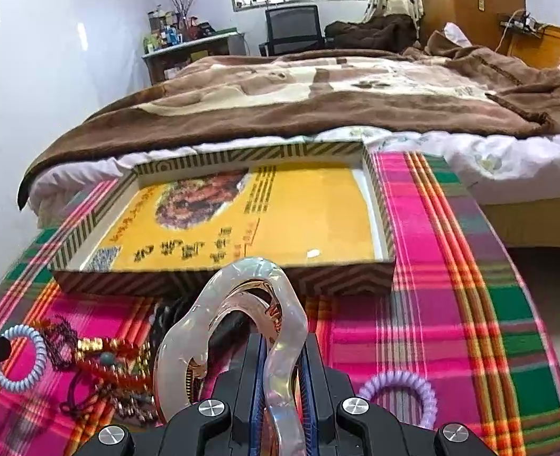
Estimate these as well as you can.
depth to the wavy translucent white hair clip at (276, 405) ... 9 cm.
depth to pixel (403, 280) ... 25 cm.
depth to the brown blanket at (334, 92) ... 89 cm.
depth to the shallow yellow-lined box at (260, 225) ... 32 cm.
